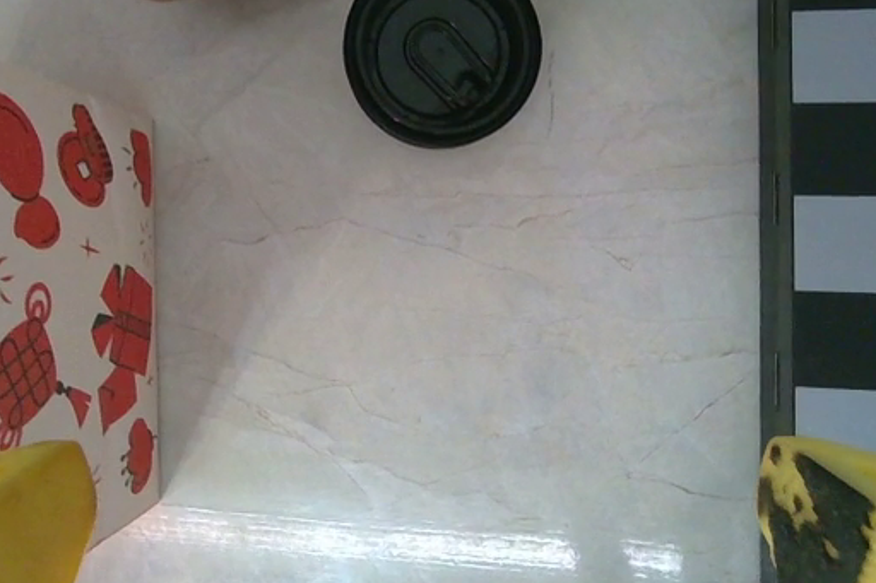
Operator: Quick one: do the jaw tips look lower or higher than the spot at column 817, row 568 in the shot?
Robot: Higher.
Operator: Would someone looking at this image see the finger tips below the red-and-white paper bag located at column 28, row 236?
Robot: Yes.
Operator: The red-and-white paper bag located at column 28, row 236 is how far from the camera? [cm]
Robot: Around 25.1 cm.
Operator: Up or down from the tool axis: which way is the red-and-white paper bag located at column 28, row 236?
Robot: Down.
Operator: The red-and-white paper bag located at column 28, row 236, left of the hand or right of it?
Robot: Left.
